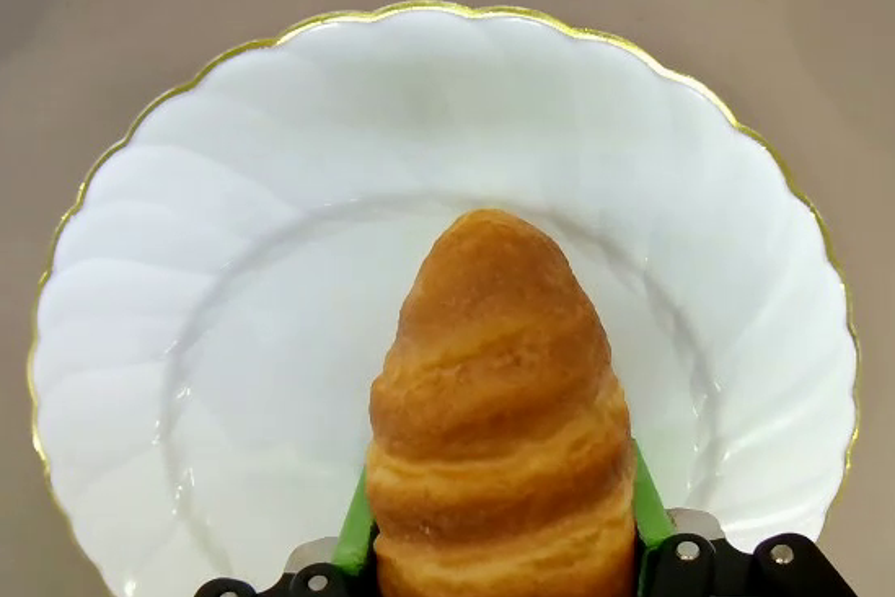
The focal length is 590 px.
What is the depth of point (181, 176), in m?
0.114
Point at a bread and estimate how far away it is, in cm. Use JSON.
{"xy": [504, 460], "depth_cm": 9.9}
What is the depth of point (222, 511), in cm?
14.9
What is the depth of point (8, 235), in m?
0.131
